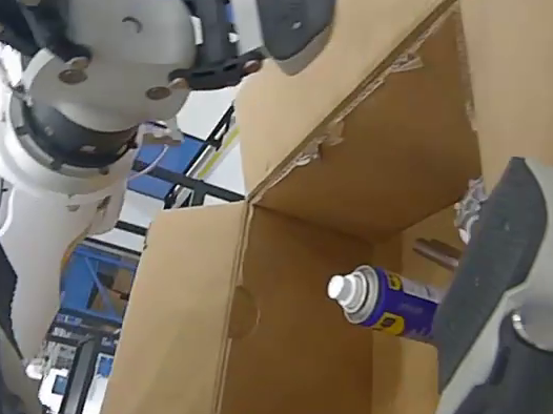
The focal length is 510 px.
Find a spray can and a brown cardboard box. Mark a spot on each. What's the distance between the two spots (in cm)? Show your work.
Spray can: at (379, 299), depth: about 35.9 cm
Brown cardboard box: at (429, 83), depth: about 33.9 cm
Offset in the image plane: about 15.3 cm
Depth offset = 35.9 - 33.9 = 2.0 cm
Total distance = sqrt(offset in the image plane^2 + depth offset^2) = sqrt(15.3^2 + 2.0^2) = 15.4 cm
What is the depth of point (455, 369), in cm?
8.0
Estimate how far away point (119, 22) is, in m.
0.206
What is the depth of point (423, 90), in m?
0.346
